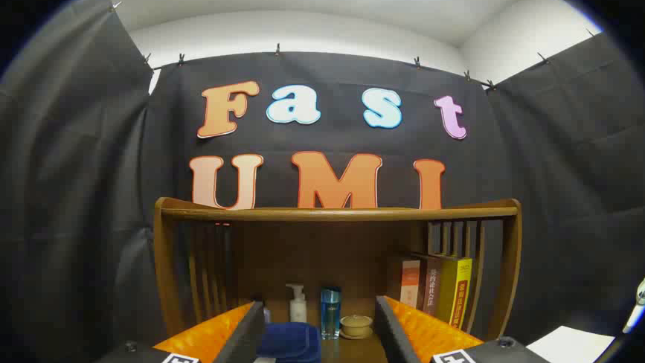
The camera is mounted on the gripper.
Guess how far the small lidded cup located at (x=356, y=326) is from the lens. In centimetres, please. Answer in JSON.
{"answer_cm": 51}
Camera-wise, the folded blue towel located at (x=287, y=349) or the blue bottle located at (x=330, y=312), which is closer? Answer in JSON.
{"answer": "folded blue towel"}
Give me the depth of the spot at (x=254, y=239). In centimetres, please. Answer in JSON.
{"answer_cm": 63}
